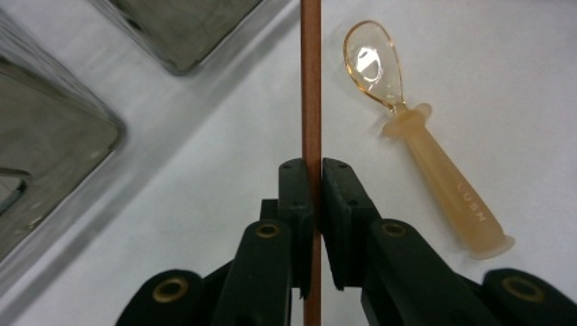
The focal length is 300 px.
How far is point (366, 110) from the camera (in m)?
0.159
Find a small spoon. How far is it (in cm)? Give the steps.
Pixel: (372, 60)
Endpoints: (352, 28), (491, 255)
Size in pixels = sqrt((491 - 352)^2 + (255 - 28)^2) = 266 px
True size ≈ 13.7 cm
Depth = focal length * true size / size in pixels = 300 * 13.7 / 266 = 15.5 cm
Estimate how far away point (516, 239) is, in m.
0.153
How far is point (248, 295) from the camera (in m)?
0.050
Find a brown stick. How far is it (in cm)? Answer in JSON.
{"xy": [313, 314], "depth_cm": 9.3}
